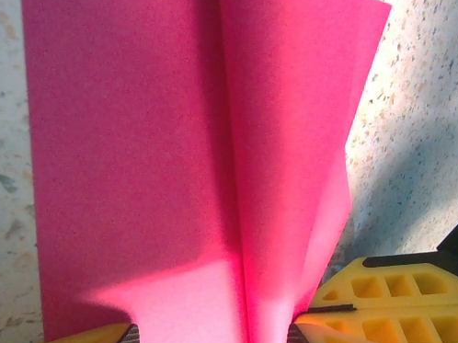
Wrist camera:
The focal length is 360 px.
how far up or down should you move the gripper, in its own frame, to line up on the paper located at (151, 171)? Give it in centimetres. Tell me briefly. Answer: Moving 4.5 cm up aligns it.
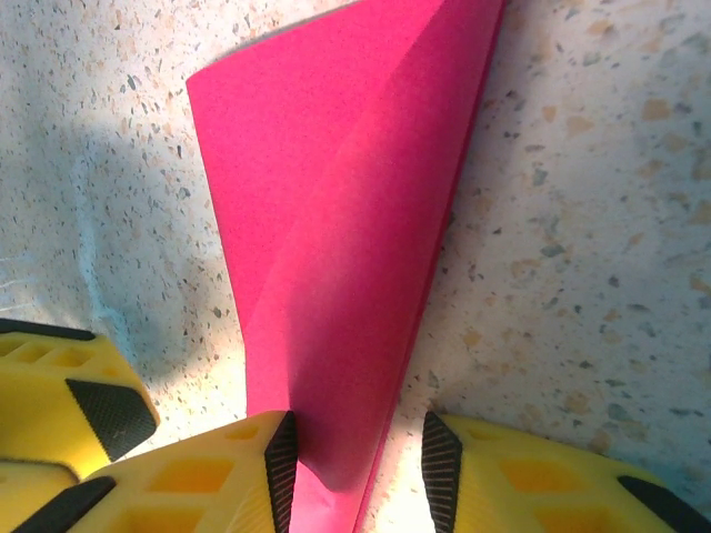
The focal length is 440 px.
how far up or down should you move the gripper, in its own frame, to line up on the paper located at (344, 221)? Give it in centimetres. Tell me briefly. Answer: Moving 4.3 cm up aligns it.
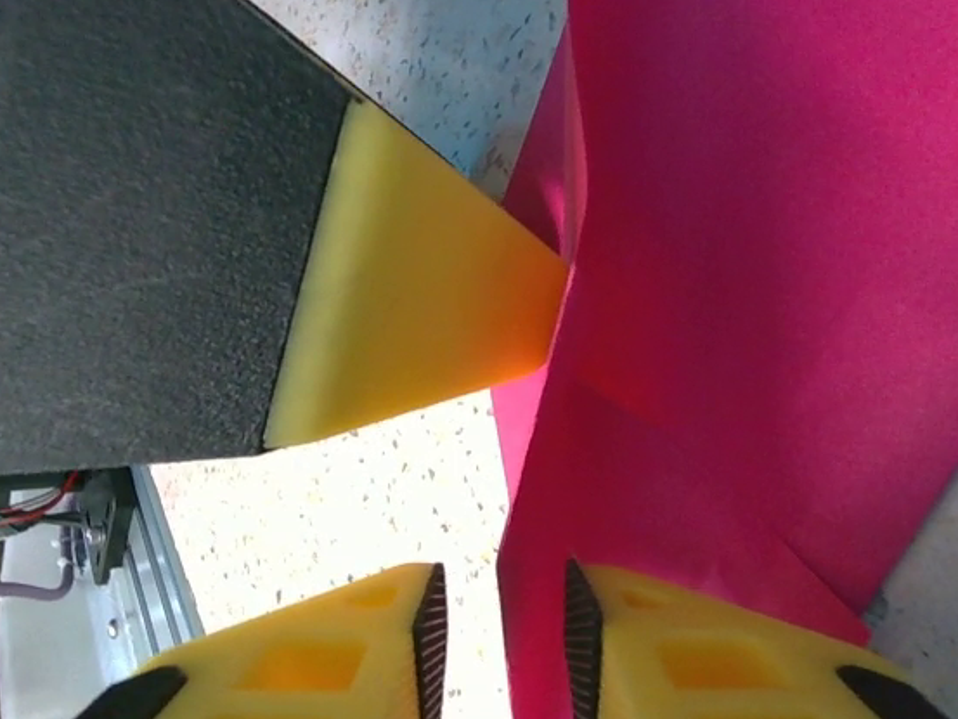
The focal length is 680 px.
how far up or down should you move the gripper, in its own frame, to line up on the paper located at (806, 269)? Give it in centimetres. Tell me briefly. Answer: Moving 4.1 cm up aligns it.
